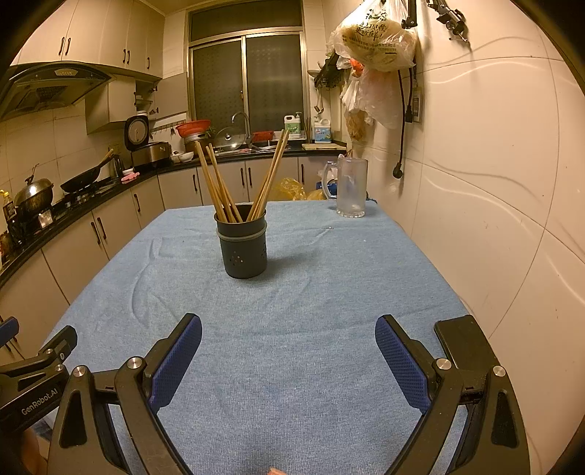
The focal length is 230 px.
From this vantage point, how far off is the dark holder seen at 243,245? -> Somewhere near 32.7 centimetres.
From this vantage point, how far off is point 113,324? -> Somewhere near 25.4 centimetres.
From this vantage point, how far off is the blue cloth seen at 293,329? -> Somewhere near 26.6 centimetres.
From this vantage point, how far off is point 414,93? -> Somewhere near 47.8 centimetres.
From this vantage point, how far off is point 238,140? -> Somewhere near 187.7 centimetres.
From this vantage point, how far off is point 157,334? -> Somewhere near 25.0 centimetres.
